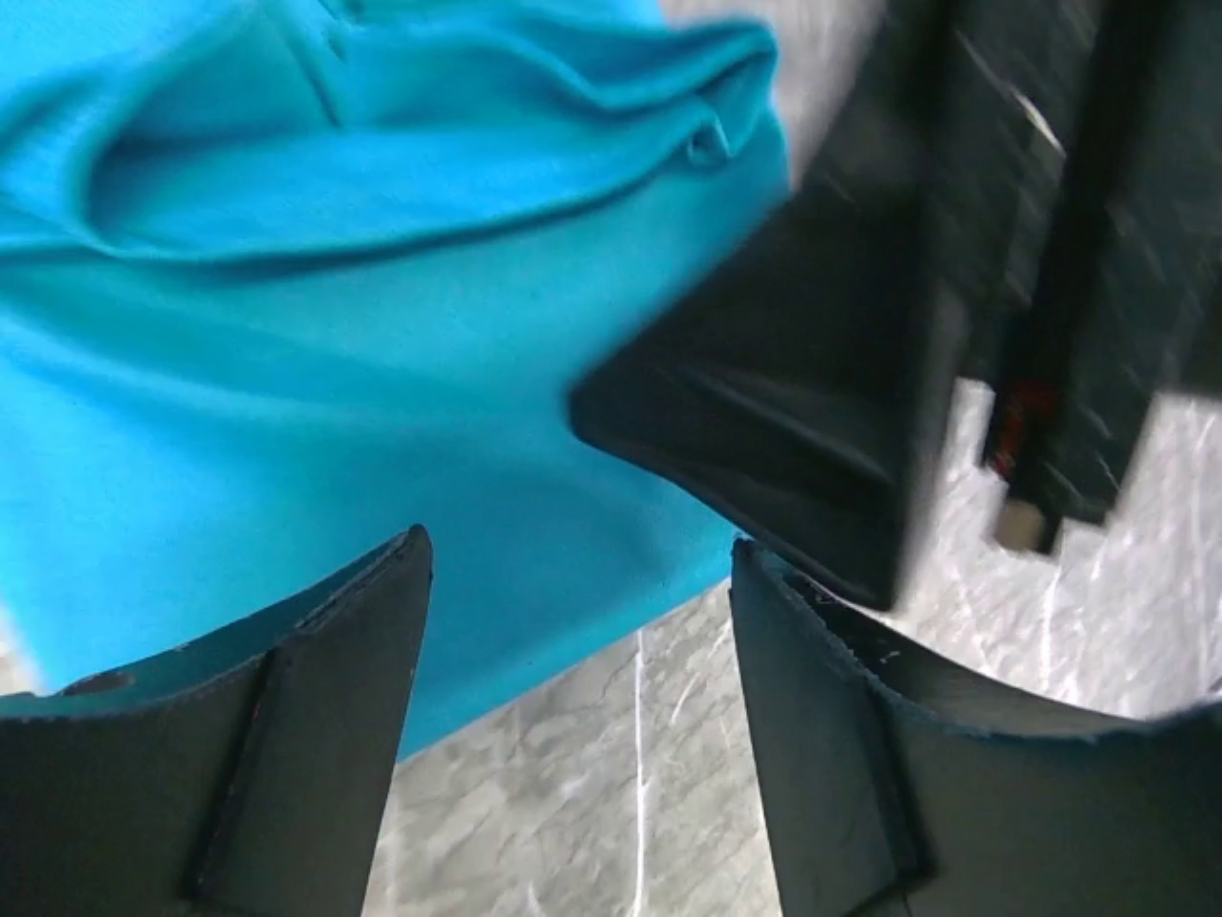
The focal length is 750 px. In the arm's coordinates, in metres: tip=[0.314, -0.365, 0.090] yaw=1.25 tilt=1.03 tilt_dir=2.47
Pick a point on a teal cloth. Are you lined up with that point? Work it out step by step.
Teal cloth: pixel (325, 247)
Going straight down, the gripper lands at: (485, 539)
Gap right in the image ≈ -0.045 m
Gap up in the image ≈ 0.065 m
Image right, in the arm's axes = (cos(yaw), sin(yaw)) = (cos(1.25), sin(1.25)) = (0.315, 0.949)
Image up, in the arm's axes = (-sin(yaw), cos(yaw)) = (-0.949, 0.315)
Move = gap right · image right + gap up · image up = -0.045 · (0.315, 0.949) + 0.065 · (-0.949, 0.315) = (-0.076, -0.022) m
Target = tip + move = (0.314, -0.365) + (-0.076, -0.022) = (0.238, -0.387) m
Length of the move = √((-0.076)² + (-0.022)²) = 0.079 m
Lined up (within 0.02 m)? 0.079 ≥ 0.02, so no
